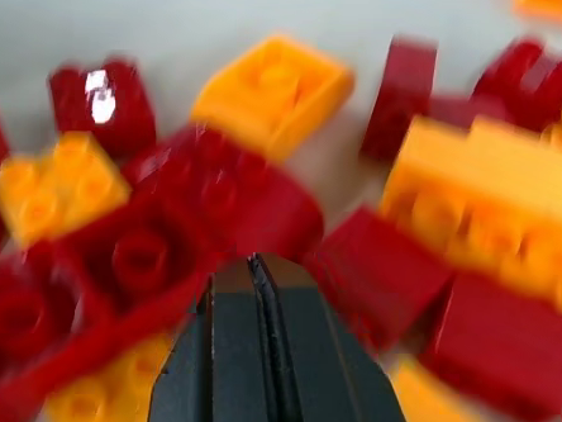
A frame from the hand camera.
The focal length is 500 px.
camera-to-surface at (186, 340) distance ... 7.1 cm.
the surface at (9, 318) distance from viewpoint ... 10.2 cm.
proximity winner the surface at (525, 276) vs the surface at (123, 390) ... The surface at (123, 390).
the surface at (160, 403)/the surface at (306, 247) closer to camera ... The surface at (160, 403).
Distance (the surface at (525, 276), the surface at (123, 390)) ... 10.4 cm.
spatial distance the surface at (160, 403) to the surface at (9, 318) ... 5.8 cm.
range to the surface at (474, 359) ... 12.0 cm.
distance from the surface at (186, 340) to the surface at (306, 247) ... 7.2 cm.
